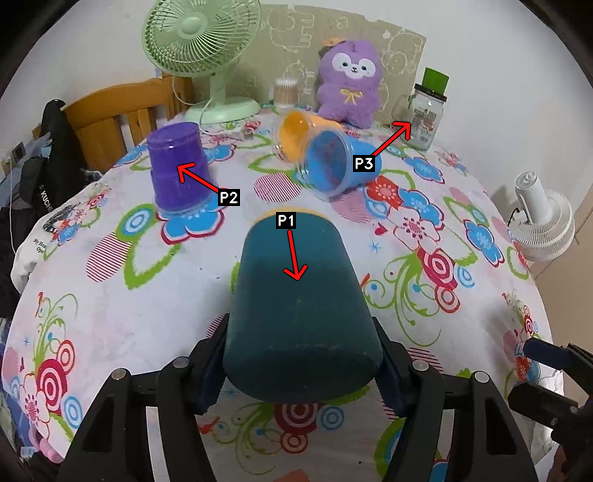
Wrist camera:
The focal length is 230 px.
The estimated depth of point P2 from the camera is 17.8 centimetres.
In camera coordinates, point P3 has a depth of 37.7 centimetres.
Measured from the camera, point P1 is 9.3 centimetres away.
